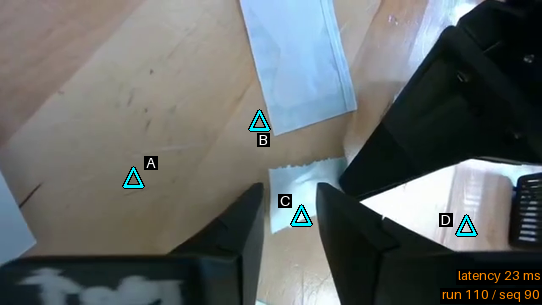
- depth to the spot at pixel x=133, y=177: 3.3 in
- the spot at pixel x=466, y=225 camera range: 9.1 in
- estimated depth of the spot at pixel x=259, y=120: 4.4 in
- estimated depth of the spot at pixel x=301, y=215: 4.8 in
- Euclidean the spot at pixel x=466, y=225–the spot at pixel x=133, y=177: 10.3 in
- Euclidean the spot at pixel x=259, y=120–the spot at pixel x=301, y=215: 1.8 in
